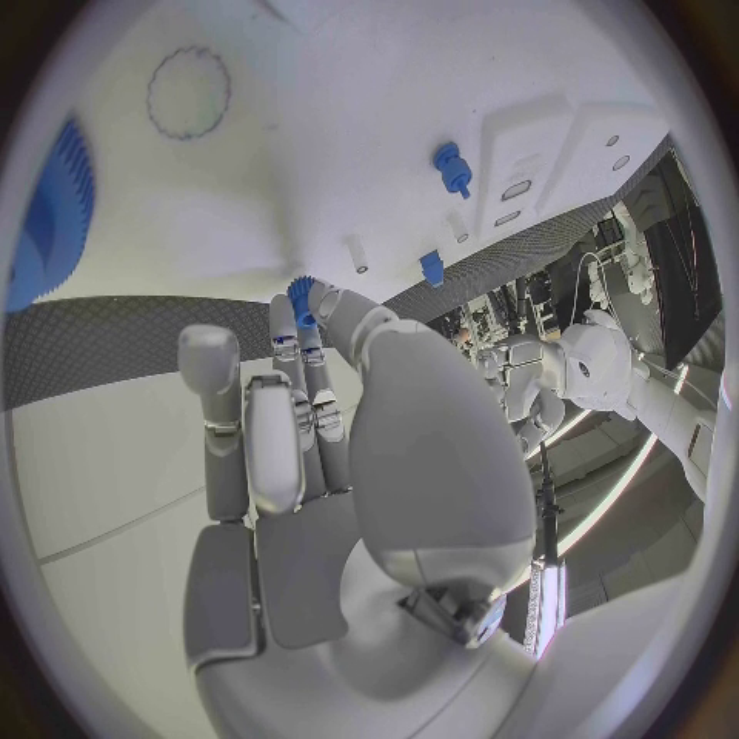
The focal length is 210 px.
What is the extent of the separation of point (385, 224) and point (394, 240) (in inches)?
0.92

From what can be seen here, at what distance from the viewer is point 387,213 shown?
0.108 metres

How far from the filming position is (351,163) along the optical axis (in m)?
0.070

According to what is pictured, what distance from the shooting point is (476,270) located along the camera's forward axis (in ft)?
0.941

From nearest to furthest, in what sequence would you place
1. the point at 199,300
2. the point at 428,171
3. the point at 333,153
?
the point at 333,153
the point at 428,171
the point at 199,300

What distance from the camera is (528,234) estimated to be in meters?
0.209

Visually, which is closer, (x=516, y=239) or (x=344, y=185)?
(x=344, y=185)

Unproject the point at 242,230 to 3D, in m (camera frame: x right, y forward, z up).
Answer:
(-0.053, 0.076, 0.049)

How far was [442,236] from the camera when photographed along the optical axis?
0.154 m

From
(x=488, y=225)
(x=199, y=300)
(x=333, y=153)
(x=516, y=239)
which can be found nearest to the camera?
(x=333, y=153)

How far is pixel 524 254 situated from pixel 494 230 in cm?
22.7

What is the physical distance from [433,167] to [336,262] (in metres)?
0.079

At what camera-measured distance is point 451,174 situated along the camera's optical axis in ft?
0.244

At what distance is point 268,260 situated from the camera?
4.09 inches

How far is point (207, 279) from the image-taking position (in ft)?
0.294

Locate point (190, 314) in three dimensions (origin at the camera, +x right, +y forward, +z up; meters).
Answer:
(-0.121, 0.114, 0.030)

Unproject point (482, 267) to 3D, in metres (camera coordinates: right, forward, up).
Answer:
(0.190, 0.286, 0.130)

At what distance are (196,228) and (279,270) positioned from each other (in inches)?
2.28

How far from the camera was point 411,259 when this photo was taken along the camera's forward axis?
176 mm

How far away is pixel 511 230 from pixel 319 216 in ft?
0.635

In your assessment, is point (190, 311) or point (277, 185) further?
point (190, 311)

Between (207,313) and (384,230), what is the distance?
0.133 meters

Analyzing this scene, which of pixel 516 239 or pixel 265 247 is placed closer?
pixel 265 247
